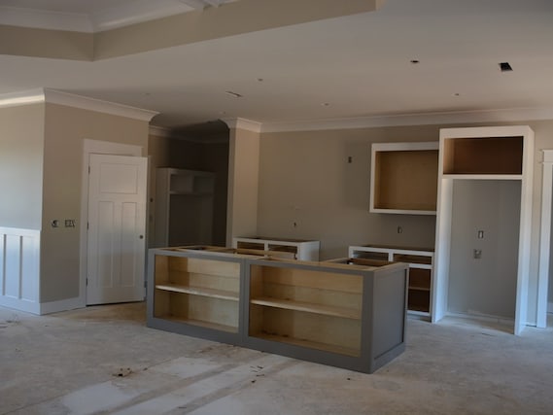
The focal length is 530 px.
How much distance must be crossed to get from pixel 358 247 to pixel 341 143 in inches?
61.2

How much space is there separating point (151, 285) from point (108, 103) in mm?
2425

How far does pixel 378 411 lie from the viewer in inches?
139

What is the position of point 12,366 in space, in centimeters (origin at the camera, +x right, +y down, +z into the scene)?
(-211, 127, 422)

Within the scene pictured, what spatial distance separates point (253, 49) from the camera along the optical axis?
403cm

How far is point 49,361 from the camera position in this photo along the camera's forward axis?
173 inches

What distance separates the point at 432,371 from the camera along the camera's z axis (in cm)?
438

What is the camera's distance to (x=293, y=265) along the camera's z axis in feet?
15.3

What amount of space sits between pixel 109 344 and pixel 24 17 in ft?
9.76

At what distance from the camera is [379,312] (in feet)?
14.4

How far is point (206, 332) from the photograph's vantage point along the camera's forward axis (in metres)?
5.18

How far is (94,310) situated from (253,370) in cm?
285

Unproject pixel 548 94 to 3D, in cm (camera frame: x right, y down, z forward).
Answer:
(280, -116, 541)

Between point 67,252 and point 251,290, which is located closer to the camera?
point 251,290

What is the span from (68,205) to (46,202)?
0.30 metres

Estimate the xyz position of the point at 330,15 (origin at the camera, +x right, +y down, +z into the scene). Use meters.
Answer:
(0.34, -1.21, 3.30)

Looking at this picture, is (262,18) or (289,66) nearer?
(262,18)

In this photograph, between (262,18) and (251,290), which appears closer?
(262,18)

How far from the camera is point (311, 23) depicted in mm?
3424

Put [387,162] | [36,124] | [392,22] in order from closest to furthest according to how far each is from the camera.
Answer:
1. [392,22]
2. [36,124]
3. [387,162]

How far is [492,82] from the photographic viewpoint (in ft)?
16.1

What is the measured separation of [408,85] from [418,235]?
240 cm

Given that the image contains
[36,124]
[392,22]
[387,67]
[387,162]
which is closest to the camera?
[392,22]
